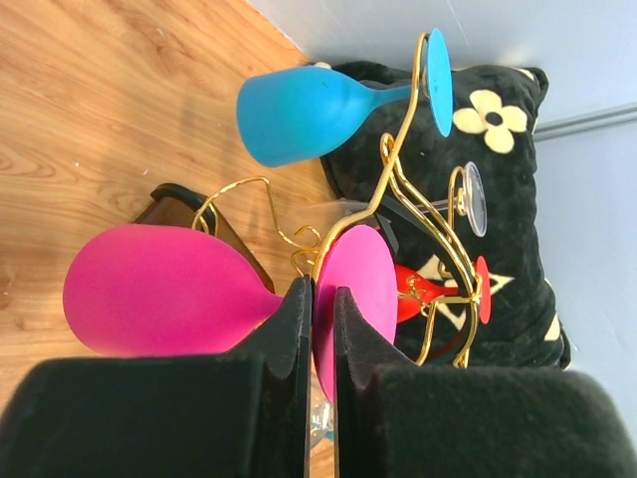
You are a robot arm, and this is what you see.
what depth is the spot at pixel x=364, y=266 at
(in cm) 17.0 cm
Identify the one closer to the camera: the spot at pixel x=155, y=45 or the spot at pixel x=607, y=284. the spot at pixel x=155, y=45
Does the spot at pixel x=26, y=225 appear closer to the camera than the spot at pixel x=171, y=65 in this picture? yes
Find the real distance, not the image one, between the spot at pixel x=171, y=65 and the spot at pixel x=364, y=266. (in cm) 38.1 cm
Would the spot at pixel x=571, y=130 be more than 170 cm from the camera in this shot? no
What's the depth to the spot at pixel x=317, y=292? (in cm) 13.8 cm
